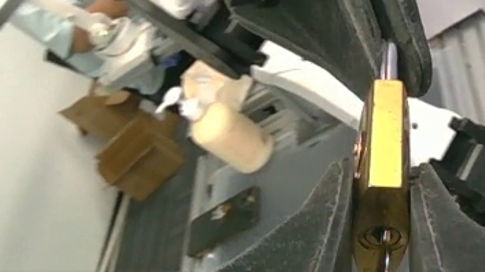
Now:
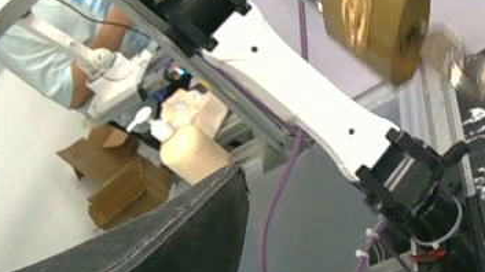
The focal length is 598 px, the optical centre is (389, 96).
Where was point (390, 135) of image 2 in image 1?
[453, 124]
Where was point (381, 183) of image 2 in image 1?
[453, 174]
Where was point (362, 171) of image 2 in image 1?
[432, 163]
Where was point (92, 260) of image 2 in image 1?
on the gripper
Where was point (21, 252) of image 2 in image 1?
[35, 213]
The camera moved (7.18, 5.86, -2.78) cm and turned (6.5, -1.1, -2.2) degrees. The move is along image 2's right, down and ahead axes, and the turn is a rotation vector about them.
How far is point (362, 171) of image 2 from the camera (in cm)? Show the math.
In image 1: (432, 163)
Lens distortion: small
With the camera's turn undone = (432, 163) rotated by (-6.5, 1.1, 2.2) degrees = (441, 235)
Shift in x = 441 − 362 = 79 px
Pixels from centre = 441 − 389 = 52 px
Depth = (focal length × move right − pixels from centre × move ahead) ÷ shift = (598 × 7.18 − 52 × (-2.78)) ÷ 79 = (4293.64 − (-144.56)) ÷ 79 = 4438.2 ÷ 79 = 56.2 cm
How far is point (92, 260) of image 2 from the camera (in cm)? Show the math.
In image 1: it moves with the camera, so can't triangulate
Depth by eye ≈ 8.4 cm
